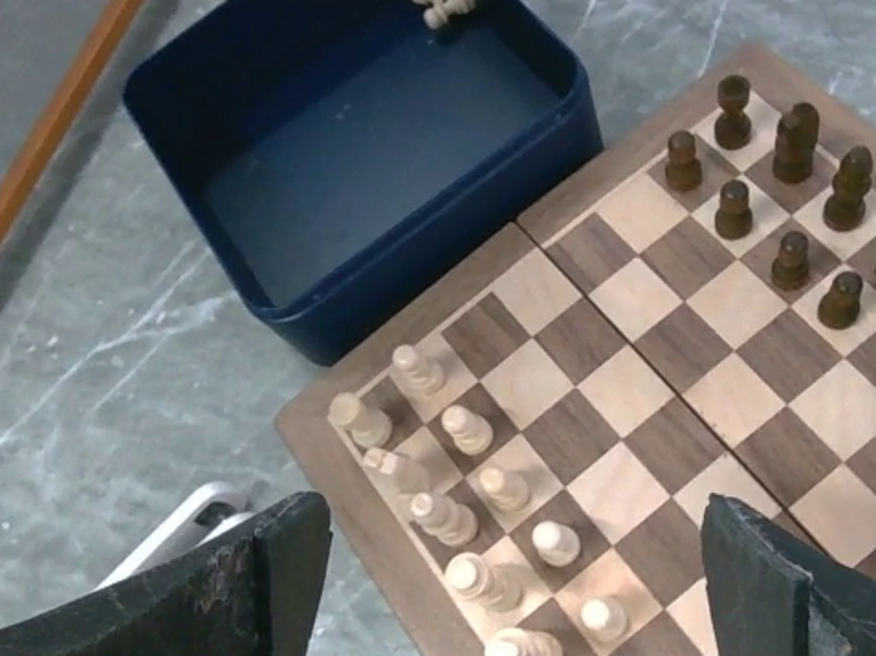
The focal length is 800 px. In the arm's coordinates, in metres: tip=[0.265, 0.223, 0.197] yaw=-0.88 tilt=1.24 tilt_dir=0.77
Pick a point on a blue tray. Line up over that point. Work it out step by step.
Blue tray: at (360, 136)
Going straight down, the gripper lands at: (614, 609)
Error right in the image ~ -0.136 m
Error up in the image ~ 0.259 m
Image right, in the arm's axes = (cos(yaw), sin(yaw)) = (cos(-0.88), sin(-0.88)) = (0.637, -0.771)
Image up, in the arm's axes = (-sin(yaw), cos(yaw)) = (0.771, 0.637)
Move = error right * image right + error up * image up = -0.136 * (0.637, -0.771) + 0.259 * (0.771, 0.637) = (0.113, 0.270) m
New position = tip + move = (0.265, 0.223) + (0.113, 0.270) = (0.378, 0.493) m
Length of the move = sqrt(0.113**2 + 0.270**2) = 0.293 m
Already lined up (within 0.02 m)? 0.293 >= 0.02, so no
